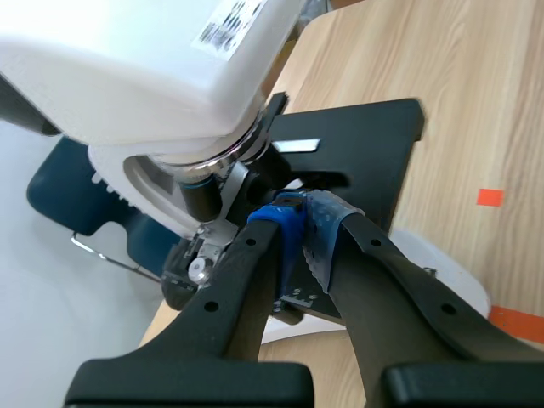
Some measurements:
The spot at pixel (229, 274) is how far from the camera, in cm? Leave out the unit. 8.1
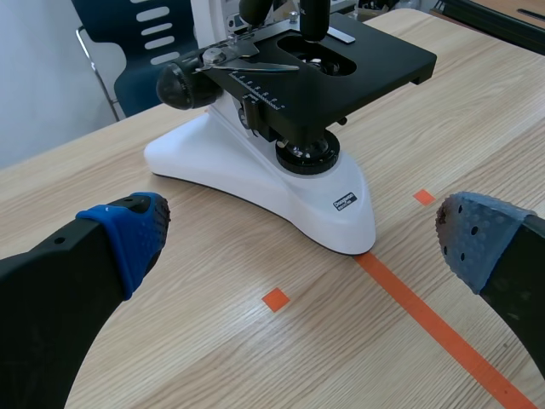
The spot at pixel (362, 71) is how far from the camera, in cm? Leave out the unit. 24.4
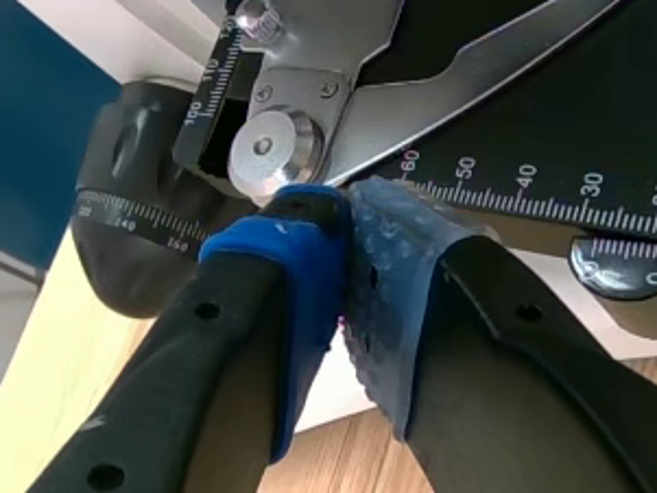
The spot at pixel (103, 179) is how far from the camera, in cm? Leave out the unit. 22.2
